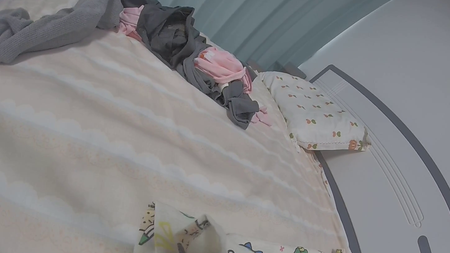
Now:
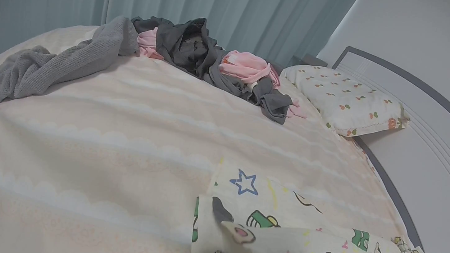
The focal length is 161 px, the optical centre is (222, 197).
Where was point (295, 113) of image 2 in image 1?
[261, 119]
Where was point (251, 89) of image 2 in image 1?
[220, 89]
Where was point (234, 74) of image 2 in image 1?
[207, 71]
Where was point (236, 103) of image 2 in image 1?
[202, 102]
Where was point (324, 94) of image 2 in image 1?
[295, 105]
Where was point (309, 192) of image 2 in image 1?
[254, 201]
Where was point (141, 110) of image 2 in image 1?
[102, 97]
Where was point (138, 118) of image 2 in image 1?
[97, 106]
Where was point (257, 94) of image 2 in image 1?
[225, 96]
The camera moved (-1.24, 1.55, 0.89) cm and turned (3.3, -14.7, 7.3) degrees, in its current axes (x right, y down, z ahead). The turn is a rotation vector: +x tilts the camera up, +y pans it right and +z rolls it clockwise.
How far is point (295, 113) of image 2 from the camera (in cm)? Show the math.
Same point in image 1: (261, 119)
Lens distortion: too large to triangulate
Estimated depth ≈ 38.9 cm
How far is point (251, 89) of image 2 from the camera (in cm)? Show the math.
Same point in image 1: (220, 89)
Lens distortion: too large to triangulate
Estimated depth ≈ 28.6 cm
